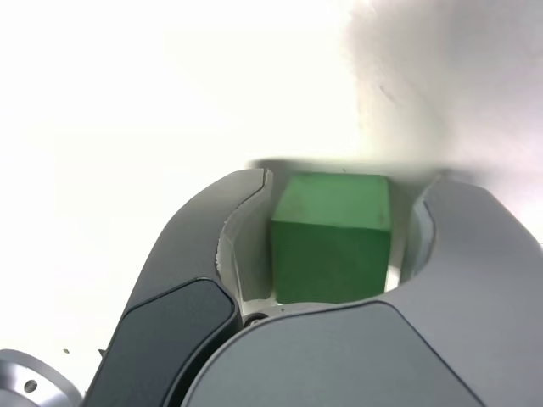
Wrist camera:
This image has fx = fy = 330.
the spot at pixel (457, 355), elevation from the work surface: 9.0 centimeters
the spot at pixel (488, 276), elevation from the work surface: 7.2 centimeters
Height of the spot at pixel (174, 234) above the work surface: 6.6 centimeters
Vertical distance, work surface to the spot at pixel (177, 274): 7.9 centimeters
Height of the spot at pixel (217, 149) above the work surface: 0.0 centimeters
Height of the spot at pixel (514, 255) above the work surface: 6.5 centimeters
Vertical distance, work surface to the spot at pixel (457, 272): 7.2 centimeters
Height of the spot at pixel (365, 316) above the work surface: 8.5 centimeters
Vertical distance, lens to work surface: 12.8 centimeters
